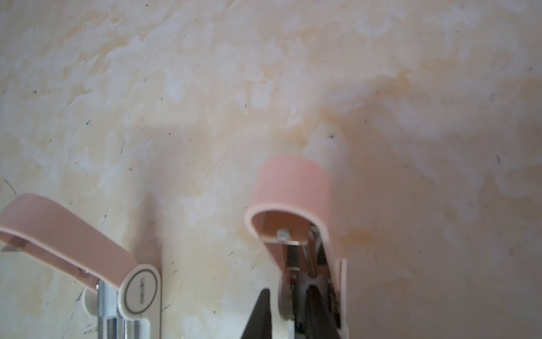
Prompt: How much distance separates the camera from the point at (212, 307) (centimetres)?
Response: The depth is 13.3 cm.

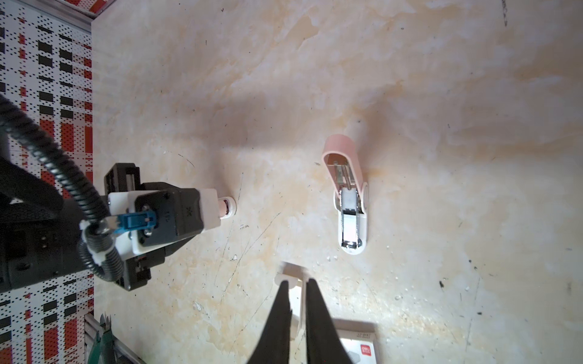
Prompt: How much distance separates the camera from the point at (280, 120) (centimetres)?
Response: The depth is 24.5 cm.

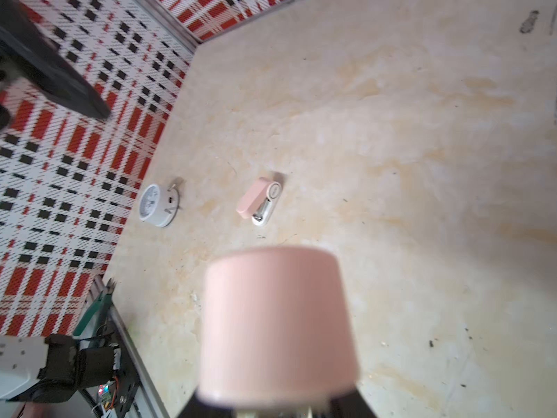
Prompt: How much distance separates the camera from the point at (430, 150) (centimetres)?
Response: The depth is 24.0 cm.

